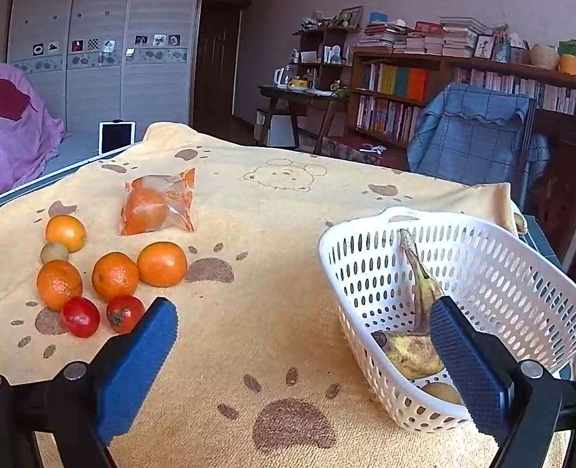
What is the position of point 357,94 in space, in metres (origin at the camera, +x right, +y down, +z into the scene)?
(0.475, -0.961, 2.134)

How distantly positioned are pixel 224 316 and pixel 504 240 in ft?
0.753

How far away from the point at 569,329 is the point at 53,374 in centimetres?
34.4

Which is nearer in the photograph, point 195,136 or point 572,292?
point 572,292

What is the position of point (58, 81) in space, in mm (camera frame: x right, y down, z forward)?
(-2628, -1661, 2836)

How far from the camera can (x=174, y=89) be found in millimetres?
3455

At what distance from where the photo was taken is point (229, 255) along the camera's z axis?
31.4 cm

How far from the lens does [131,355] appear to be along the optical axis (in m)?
0.082

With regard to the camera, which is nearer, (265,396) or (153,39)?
(265,396)

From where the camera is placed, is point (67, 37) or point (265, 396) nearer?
point (265, 396)

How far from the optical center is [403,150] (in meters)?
1.765

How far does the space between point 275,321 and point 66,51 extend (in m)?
4.082

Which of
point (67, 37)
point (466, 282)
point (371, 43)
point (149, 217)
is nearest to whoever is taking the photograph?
point (466, 282)

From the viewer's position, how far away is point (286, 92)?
248.5 centimetres

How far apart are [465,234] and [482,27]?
5.113 ft

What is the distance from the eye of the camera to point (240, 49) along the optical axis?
499.8cm

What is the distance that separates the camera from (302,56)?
286.0 cm

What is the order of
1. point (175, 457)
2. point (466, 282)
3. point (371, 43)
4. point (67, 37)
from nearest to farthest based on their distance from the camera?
point (175, 457), point (466, 282), point (371, 43), point (67, 37)

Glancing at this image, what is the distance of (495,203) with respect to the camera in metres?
0.426

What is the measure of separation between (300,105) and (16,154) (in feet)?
8.771

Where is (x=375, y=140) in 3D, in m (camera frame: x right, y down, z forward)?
(0.542, -0.573, 1.967)

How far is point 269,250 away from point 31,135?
6.327 ft

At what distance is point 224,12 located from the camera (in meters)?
4.665
